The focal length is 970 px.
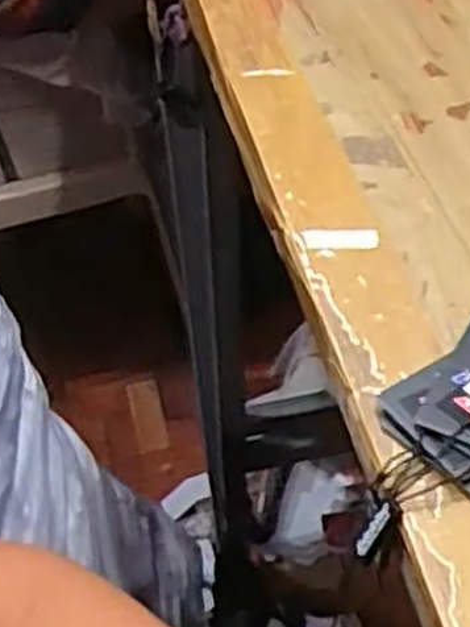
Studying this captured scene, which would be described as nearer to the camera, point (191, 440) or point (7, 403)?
point (7, 403)

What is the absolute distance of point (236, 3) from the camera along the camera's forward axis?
1.968 feet

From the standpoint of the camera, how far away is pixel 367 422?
0.38 meters

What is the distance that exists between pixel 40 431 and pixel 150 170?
0.47 meters

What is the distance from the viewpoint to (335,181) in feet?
1.58

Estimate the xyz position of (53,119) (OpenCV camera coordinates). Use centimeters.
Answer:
(-22.2, -23.9, 120.0)

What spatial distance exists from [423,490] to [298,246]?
0.14 m

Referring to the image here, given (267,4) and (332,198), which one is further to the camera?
(267,4)

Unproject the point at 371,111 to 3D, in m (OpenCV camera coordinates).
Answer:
(0.074, -0.110, 0.516)

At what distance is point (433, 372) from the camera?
1.263 ft

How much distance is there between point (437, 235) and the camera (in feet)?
1.48

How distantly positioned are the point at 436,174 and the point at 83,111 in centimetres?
79.4

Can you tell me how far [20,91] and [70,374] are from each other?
1.659 ft

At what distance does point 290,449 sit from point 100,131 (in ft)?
1.59

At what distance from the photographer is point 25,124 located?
47.32 inches

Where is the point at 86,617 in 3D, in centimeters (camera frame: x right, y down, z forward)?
(-4.7, 9.7, 31.8)

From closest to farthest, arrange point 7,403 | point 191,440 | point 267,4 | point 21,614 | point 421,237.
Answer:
point 21,614, point 421,237, point 267,4, point 7,403, point 191,440

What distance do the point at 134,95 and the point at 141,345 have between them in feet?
1.46

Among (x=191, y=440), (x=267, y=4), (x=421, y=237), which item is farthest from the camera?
(x=191, y=440)

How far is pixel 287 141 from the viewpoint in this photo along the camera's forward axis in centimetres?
50.8

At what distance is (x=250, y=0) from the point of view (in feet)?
1.98

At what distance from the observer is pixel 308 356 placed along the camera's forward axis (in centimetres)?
130.3
